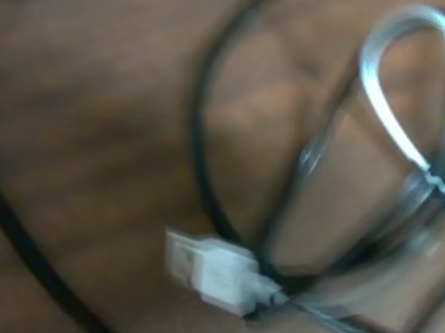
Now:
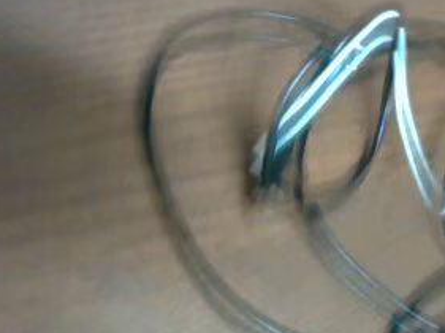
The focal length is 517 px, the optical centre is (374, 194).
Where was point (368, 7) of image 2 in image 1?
out of view
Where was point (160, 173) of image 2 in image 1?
out of view
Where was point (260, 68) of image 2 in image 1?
out of view
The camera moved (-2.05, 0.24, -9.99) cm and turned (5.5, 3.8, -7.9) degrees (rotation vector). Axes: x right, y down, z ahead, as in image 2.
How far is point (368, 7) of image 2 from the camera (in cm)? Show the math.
In image 1: out of view, so can't triangulate
Estimated depth ≈ 32.9 cm
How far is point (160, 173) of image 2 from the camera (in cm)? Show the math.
In image 1: out of view, so can't triangulate
Estimated depth ≈ 24.2 cm
